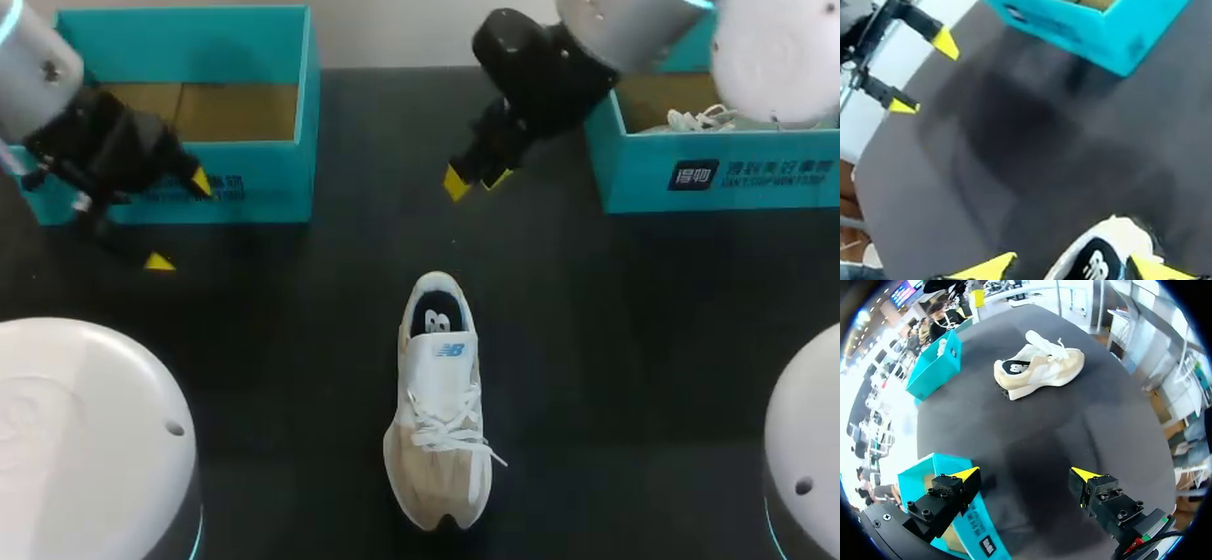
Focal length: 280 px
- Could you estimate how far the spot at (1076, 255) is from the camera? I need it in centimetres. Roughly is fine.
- 29 centimetres
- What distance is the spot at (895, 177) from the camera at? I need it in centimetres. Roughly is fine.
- 66 centimetres
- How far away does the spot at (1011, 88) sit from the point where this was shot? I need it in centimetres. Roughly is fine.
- 55 centimetres
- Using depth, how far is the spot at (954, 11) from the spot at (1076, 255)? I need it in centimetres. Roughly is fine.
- 127 centimetres
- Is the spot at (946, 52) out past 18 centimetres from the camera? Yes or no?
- yes
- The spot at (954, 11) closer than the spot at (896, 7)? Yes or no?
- no
